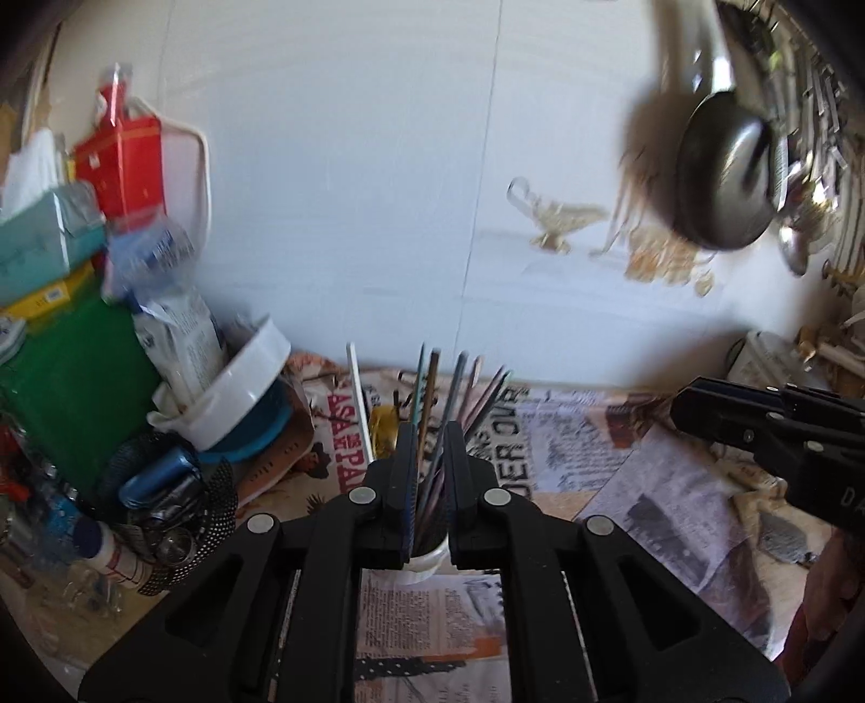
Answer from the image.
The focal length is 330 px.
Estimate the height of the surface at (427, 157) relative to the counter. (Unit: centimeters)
33.8
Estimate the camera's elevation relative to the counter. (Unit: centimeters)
35.8
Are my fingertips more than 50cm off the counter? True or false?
False.
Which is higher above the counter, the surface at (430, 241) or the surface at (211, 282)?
surface at (430, 241)
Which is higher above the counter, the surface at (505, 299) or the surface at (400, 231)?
surface at (400, 231)
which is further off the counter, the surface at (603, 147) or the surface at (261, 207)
surface at (603, 147)
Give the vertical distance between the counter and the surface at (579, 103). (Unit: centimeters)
43.5
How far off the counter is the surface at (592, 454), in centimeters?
0.0
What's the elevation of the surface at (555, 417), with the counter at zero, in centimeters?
0.0
